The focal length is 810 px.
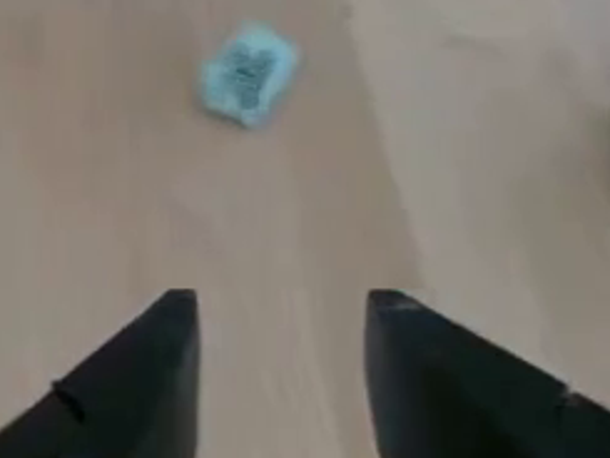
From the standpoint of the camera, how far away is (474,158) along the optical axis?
35.3 cm

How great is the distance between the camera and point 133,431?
0.066 metres

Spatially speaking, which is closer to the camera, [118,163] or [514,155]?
[118,163]

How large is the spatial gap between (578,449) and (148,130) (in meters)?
0.247

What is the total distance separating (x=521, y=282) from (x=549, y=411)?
25.8 centimetres

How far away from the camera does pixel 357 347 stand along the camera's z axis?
0.283m

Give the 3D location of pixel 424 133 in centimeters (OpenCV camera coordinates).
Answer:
(4.9, -4.1, 35.0)

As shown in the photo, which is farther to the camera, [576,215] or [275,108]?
[576,215]

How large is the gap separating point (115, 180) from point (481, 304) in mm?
143

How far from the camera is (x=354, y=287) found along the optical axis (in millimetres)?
295

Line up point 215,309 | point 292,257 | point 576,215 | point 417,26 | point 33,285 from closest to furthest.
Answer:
point 33,285 < point 215,309 < point 292,257 < point 576,215 < point 417,26

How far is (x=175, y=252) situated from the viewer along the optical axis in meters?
0.274

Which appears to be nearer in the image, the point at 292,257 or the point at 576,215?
the point at 292,257

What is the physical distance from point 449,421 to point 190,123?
23.8 cm

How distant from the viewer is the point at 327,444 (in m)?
0.260

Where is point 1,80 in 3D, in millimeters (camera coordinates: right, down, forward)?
(-111, -54, 281)

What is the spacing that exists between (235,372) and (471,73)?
19.7 cm

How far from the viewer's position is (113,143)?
0.941 feet

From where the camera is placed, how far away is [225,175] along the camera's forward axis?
0.298 meters

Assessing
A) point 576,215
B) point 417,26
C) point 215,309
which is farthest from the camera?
point 417,26

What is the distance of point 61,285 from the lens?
0.824 ft

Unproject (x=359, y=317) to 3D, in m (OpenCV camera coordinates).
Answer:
(0.018, 0.030, 0.289)

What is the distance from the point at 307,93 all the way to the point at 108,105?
0.281 feet
